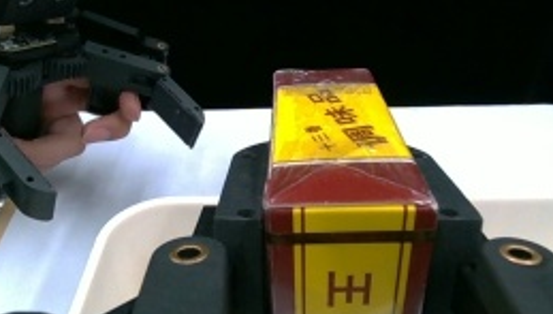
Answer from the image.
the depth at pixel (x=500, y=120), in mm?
445
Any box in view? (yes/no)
yes
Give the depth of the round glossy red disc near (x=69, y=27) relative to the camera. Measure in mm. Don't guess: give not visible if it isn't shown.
not visible
